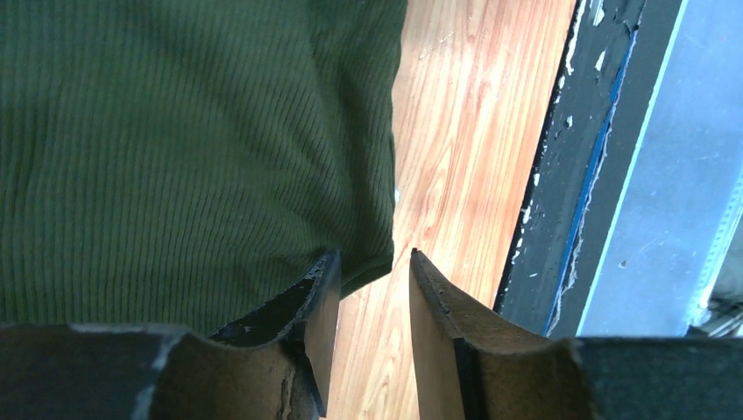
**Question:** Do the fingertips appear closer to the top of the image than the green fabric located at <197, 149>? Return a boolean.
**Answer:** False

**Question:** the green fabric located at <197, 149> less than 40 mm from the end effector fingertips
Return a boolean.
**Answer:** False

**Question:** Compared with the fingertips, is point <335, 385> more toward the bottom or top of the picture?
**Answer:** Bottom

